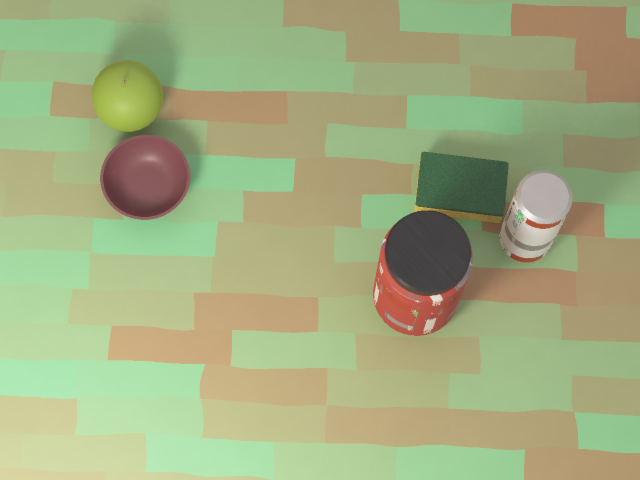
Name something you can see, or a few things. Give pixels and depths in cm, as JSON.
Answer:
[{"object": "bowl", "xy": [145, 177], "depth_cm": 166.4}, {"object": "jar", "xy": [422, 272], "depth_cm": 148.4}]

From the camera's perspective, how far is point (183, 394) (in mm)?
1602

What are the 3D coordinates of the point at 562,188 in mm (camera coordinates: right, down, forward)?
(227, -48, 1532)

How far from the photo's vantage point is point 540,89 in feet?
5.600

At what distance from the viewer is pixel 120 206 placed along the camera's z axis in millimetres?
1641

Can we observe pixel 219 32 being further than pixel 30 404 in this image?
Yes

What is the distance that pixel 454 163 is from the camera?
165.1cm

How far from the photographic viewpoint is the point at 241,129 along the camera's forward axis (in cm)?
168.6

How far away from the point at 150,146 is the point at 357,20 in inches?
10.23

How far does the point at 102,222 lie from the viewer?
1653mm

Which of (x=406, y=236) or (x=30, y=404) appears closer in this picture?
(x=406, y=236)

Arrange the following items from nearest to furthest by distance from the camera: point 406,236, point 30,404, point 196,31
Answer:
point 406,236, point 30,404, point 196,31

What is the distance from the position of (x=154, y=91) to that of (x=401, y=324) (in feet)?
1.114

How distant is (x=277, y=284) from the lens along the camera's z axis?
5.372 ft

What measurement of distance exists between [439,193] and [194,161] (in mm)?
253

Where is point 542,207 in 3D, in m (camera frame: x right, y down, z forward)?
(0.207, -0.030, 1.526)

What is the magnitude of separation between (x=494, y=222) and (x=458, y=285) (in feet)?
0.583

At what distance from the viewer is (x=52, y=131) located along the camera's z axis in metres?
1.681
